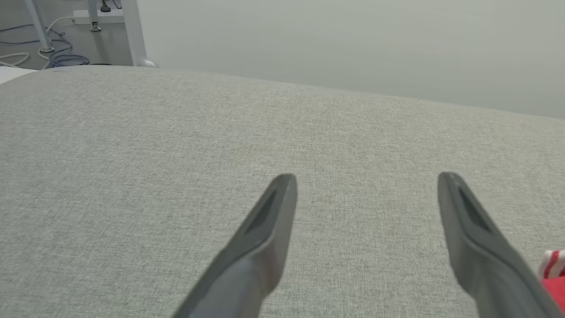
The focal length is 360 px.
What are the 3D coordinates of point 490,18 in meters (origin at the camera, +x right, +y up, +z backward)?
(0.349, 0.240, -0.554)

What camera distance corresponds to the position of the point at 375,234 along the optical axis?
0.240 meters

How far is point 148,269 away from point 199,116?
171 millimetres

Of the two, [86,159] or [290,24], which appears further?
[290,24]

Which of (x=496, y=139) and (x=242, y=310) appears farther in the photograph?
(x=496, y=139)

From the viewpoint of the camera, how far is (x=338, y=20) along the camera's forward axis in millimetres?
620

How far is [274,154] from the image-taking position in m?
0.311

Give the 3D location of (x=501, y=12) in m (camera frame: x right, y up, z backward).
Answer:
(0.365, 0.248, -0.544)

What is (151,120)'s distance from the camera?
35.4 centimetres

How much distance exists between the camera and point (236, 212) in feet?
0.847

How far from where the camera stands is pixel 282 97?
0.407 metres

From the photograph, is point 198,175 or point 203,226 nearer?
point 203,226

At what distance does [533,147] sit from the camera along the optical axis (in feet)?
1.108

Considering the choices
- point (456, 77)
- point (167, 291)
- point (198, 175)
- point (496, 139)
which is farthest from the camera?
point (456, 77)

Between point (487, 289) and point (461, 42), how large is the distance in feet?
2.070

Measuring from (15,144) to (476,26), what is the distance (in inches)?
24.85

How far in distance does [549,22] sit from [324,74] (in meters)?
0.406

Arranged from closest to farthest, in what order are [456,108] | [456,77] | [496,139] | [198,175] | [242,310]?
1. [242,310]
2. [198,175]
3. [496,139]
4. [456,108]
5. [456,77]

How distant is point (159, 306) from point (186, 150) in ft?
0.456

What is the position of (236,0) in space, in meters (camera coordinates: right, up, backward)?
(-0.077, 0.275, -0.645)

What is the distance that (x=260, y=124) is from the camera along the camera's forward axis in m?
0.351

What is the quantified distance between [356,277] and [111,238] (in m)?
0.153

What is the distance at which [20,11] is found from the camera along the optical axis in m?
1.714
